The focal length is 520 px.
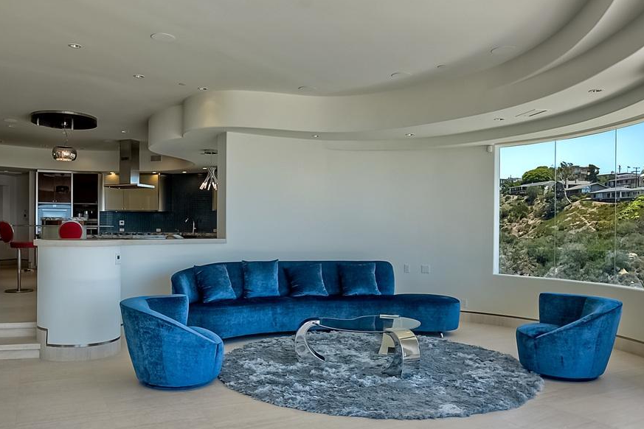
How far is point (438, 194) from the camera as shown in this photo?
8.30 metres

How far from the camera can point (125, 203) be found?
12010mm

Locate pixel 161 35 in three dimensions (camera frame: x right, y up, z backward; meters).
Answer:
(-1.50, 1.67, -4.80)

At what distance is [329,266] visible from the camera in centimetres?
741

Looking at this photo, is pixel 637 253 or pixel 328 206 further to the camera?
pixel 328 206

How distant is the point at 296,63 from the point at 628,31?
3.01 meters

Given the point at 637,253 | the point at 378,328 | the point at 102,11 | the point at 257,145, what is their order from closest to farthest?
1. the point at 102,11
2. the point at 378,328
3. the point at 637,253
4. the point at 257,145

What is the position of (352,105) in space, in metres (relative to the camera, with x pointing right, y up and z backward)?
(0.39, 1.48, -7.20)

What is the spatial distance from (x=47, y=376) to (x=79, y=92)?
3.86 metres

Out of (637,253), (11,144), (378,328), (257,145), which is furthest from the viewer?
(11,144)

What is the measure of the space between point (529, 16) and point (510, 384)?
3.14 meters

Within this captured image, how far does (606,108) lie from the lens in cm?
595

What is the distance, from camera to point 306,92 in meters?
6.99

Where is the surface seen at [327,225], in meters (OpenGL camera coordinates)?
(0.08, -0.17, -8.09)

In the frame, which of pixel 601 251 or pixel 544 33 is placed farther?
pixel 601 251

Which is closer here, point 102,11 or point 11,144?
point 102,11

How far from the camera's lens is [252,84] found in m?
6.59

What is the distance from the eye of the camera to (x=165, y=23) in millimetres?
4550

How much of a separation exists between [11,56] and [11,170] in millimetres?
7108

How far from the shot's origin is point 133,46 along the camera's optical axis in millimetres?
5067

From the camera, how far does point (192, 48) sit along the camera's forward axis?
5.19 m

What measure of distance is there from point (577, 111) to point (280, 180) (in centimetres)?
388

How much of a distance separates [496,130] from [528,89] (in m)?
1.66
